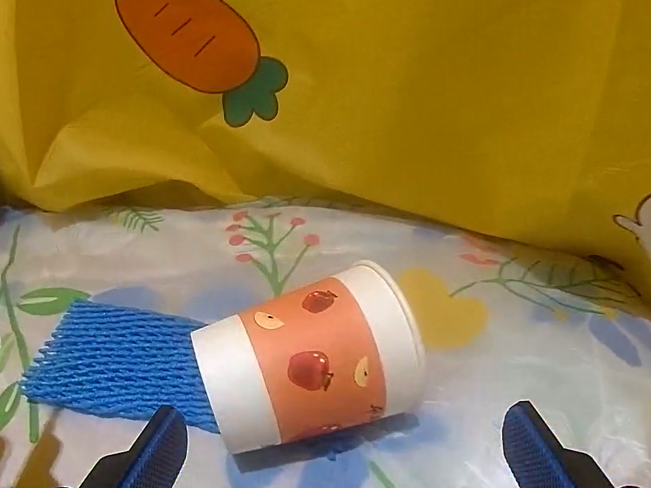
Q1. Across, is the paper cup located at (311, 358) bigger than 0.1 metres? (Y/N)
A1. N

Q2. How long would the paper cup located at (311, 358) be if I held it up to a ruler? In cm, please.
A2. approx. 8.0 centimetres

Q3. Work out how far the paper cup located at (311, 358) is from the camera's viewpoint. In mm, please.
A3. approx. 154 millimetres

